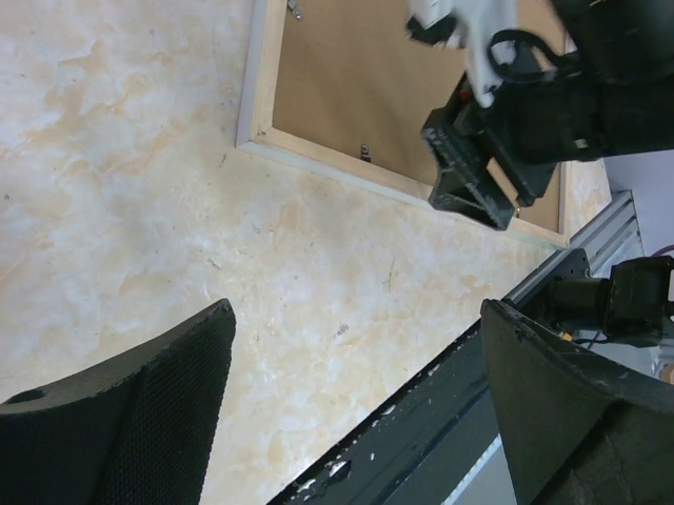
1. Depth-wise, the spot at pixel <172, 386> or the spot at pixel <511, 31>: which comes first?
the spot at pixel <172, 386>
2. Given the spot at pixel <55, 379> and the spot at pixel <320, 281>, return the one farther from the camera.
the spot at pixel <320, 281>
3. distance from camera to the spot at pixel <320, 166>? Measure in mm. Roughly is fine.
about 344 mm
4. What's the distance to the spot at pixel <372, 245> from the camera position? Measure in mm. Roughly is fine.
about 385 mm
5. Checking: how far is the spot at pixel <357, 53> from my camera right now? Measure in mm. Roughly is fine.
about 382 mm
